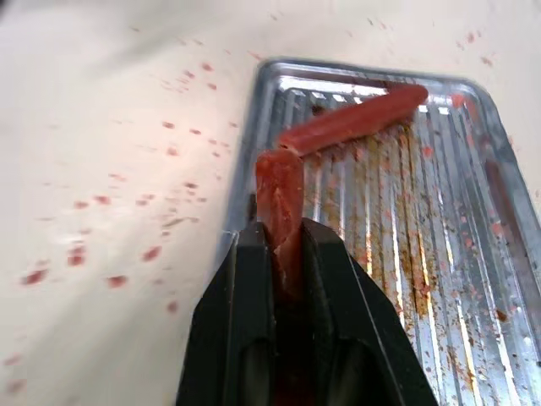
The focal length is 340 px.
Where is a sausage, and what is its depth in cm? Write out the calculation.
Position in the image: (365, 118)
Endpoints: (349, 107), (359, 136)
Size in pixels = √((359 - 349)² + (136 - 107)²) = 31 px
Actual size ≈ 1.6 cm
Distance from the camera = focal length · actual size / size in pixels = 340 · 1.6 / 31 = 17.5 cm
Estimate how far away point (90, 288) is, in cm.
14.0
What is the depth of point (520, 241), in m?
0.153
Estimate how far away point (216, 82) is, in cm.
20.3
